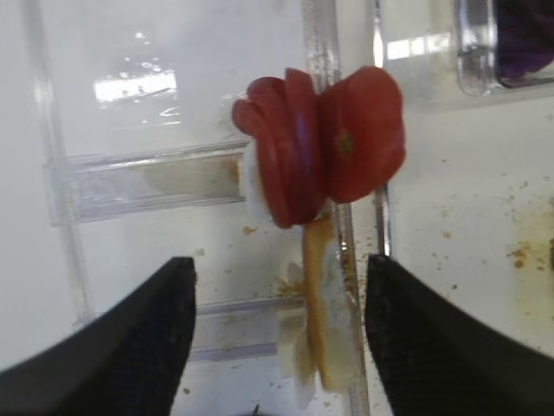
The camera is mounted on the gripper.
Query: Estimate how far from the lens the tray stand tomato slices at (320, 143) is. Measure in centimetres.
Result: about 21.3 centimetres
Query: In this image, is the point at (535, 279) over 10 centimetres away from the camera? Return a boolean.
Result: true
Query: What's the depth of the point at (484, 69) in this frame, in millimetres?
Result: about 201 millimetres
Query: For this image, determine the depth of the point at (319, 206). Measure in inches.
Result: about 8.5 inches
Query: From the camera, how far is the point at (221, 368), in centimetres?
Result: about 28.3 centimetres
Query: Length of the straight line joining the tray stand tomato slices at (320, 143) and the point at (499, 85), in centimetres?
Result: about 8.7 centimetres
